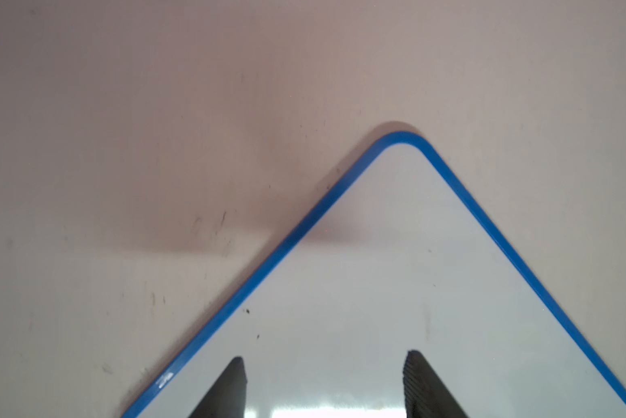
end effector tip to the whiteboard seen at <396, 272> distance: 7 cm
